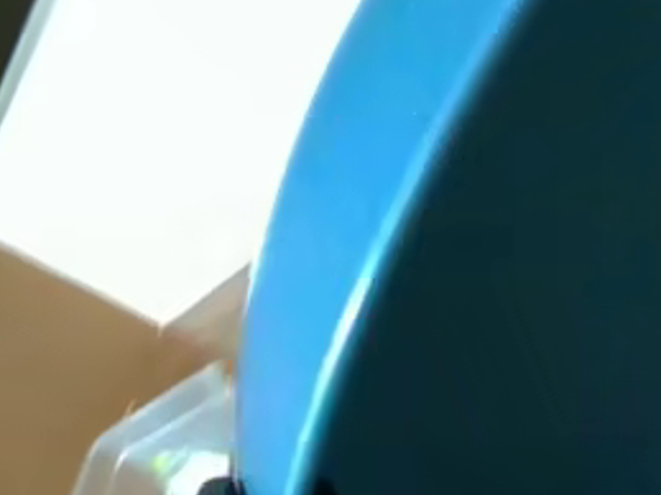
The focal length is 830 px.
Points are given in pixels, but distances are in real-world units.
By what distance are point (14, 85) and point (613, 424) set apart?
0.918 meters

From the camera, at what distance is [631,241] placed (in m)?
0.125

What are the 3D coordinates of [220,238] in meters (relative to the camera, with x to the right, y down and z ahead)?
(-0.141, -0.011, 1.047)

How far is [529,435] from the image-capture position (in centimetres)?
13.2

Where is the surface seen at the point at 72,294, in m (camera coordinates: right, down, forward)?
(-0.390, 0.072, 1.220)

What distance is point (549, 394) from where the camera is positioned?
0.428 ft

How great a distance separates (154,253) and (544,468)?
1.026m

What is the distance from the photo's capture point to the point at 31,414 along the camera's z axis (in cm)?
113.7

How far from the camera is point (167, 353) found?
1.200m

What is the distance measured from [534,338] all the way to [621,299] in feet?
0.048

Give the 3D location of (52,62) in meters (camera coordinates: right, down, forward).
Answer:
(-0.304, -0.202, 0.878)

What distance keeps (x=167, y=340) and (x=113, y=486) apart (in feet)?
1.234

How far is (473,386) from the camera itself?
0.408 ft

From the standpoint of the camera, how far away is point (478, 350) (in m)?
0.122

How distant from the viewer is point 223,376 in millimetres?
674

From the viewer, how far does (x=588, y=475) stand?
0.458ft

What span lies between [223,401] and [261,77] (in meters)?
0.312

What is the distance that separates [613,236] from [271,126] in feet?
2.433
